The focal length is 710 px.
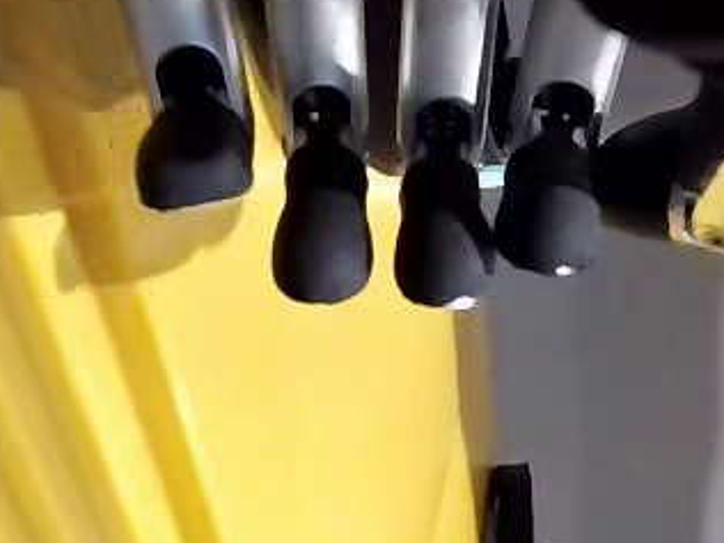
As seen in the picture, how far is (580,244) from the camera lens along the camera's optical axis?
3.77 inches

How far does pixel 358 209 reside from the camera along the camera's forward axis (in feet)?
0.34

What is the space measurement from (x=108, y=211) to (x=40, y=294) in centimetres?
1.6

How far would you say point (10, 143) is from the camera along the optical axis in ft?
0.34

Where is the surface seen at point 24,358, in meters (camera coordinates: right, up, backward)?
(-0.053, -0.014, -0.114)

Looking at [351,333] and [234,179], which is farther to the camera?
[351,333]

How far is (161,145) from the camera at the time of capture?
9.5 centimetres

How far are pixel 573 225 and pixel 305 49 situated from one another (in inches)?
1.75

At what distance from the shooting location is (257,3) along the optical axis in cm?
10.7

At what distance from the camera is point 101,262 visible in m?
0.11

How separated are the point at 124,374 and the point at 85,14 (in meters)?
0.06

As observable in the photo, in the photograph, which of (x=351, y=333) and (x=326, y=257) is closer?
(x=326, y=257)

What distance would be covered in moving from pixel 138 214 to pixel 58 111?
0.02m

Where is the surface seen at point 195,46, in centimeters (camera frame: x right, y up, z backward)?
(-2.2, 3.0, -9.6)

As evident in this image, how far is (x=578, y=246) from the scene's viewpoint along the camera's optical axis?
0.314ft

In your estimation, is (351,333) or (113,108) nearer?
(113,108)

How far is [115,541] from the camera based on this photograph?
4.94 inches

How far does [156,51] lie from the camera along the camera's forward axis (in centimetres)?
9.6

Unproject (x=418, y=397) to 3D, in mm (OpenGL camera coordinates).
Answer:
(23, -52, -289)

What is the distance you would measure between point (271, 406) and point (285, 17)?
0.09 meters
